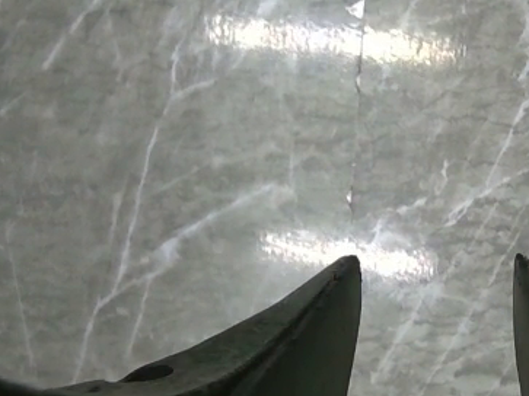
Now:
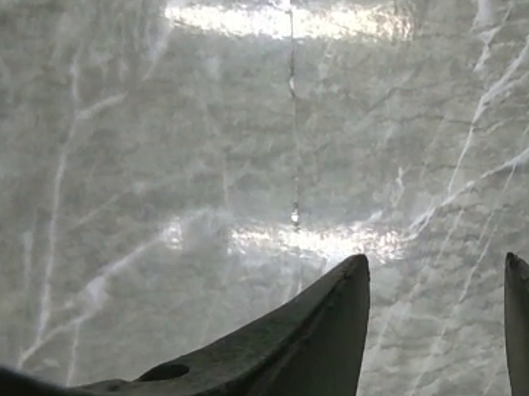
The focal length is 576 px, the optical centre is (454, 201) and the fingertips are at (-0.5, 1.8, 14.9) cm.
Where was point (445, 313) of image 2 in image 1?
[474, 296]
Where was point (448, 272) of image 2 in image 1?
[480, 258]
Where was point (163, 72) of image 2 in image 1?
[249, 63]
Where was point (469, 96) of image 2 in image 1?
[512, 102]
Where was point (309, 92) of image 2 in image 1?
[372, 89]
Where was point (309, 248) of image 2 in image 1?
[359, 226]
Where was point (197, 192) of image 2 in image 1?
[266, 169]
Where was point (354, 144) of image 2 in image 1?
[407, 137]
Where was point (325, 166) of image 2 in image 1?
[380, 155]
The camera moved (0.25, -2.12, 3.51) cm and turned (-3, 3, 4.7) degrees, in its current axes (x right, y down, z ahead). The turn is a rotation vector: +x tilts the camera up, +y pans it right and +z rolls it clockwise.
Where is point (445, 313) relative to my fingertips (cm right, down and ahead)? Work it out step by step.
Same point in image 1: (474, 296)
Lens distortion: small
Corrected for the turn = (474, 296) rotated by (3, -3, -4.7) degrees = (450, 265)
Disparity in y = 265 - 313 = -48 px
Pixels from centre = 265 - 201 = 64 px
Depth = (focal length * move down - pixels from centre * move ahead) / disparity = (576 * (-2.12) - 64 * 3.51) / (-48) = (-1221.12 - 224.64) / (-48) = -1445.76 / (-48) = 30.1 cm
Right of the camera = (x - centre x) * depth / focal length = (445 - 454) * 30.1 / 576 = -0.5 cm
Down from the camera = (y - centre y) * depth / focal length = (313 - 201) * 30.1 / 576 = 5.9 cm
Offset = (right, down, depth) - fingertips = (-0.5, 5.9, 30.1) - (-0.5, 1.8, 14.9) = (0.0, 4.1, 15.2) cm
Would the fingertips close on that exact spot? no
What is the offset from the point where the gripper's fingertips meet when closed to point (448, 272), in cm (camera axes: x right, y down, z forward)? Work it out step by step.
Same point in image 1: (480, 258)
Lens distortion: small
Corrected for the turn = (480, 258) rotated by (3, -3, -4.7) degrees = (453, 227)
Disparity in y = 227 - 272 = -45 px
Pixels from centre = 227 - 201 = 26 px
Depth = (focal length * move down - pixels from centre * move ahead) / disparity = (576 * (-2.12) - 26 * 3.51) / (-45) = (-1221.12 - 91.26) / (-45) = -1312.38 / (-45) = 29.2 cm
Right of the camera = (x - centre x) * depth / focal length = (448 - 454) * 29.2 / 576 = -0.3 cm
Down from the camera = (y - centre y) * depth / focal length = (272 - 201) * 29.2 / 576 = 3.6 cm
Offset = (right, down, depth) - fingertips = (-0.3, 3.6, 29.2) - (-0.5, 1.8, 14.9) = (0.2, 1.8, 14.3) cm
Would the fingertips close on that exact spot? no
